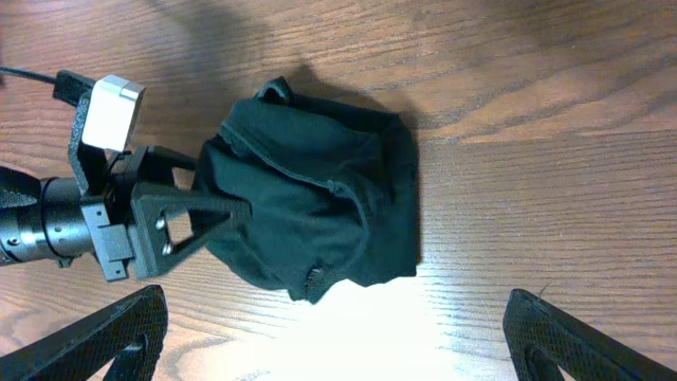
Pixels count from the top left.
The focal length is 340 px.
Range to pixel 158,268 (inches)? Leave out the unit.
9.0
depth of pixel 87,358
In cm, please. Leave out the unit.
6.6
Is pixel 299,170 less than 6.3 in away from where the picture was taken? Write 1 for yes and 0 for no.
0
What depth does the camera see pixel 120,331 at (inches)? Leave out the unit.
3.0
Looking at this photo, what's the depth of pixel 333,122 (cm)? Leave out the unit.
25.6
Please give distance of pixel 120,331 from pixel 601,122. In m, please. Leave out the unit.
0.282
